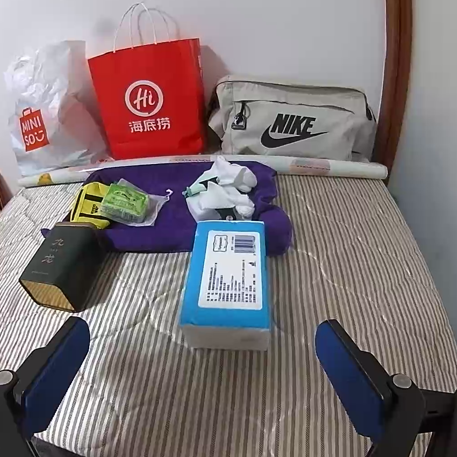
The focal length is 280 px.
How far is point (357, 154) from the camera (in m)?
0.576
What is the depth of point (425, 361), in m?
0.242
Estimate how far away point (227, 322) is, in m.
0.257
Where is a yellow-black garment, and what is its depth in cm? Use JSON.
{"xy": [87, 203], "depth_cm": 46.4}
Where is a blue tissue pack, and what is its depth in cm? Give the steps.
Pixel: (229, 278)
Edge pixels: (184, 283), (268, 286)
Size in pixels = √((268 - 184)² + (286 - 283)²) = 84 px
Physical size ≈ 8.9 cm
Depth = focal length · physical size / size in pixels = 280 · 8.9 / 84 = 29.7 cm
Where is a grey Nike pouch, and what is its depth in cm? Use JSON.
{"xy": [292, 120], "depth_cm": 50.4}
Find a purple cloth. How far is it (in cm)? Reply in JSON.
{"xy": [160, 230], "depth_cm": 39.6}
